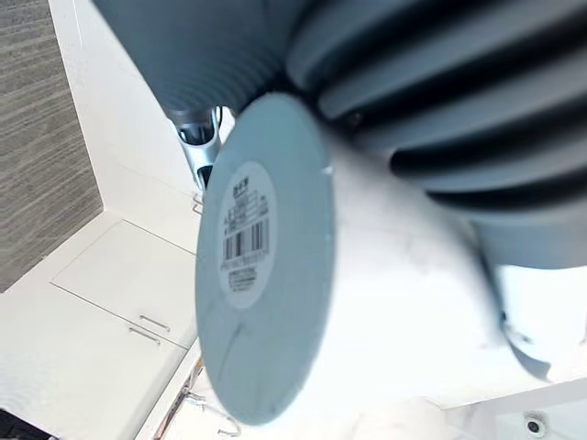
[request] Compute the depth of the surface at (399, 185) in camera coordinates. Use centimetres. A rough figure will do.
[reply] 6 cm
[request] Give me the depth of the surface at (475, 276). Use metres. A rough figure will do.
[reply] 0.07 m
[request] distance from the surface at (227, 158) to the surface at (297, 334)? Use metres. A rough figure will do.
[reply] 0.06 m
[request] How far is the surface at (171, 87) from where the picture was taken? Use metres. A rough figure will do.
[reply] 0.08 m
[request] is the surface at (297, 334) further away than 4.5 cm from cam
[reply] yep
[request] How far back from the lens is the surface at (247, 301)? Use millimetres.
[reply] 77 mm
